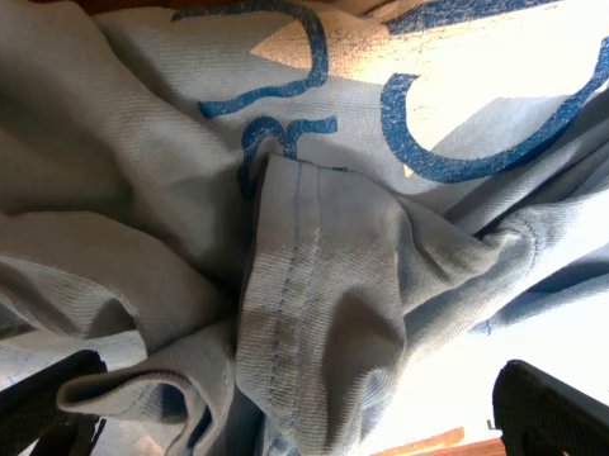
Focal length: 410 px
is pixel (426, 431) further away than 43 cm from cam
no
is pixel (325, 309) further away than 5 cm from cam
yes
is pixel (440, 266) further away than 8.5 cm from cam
yes
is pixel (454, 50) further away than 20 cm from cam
no
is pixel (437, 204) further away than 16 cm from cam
no
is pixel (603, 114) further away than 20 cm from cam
no
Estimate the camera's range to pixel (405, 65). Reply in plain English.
Its depth is about 10 cm.
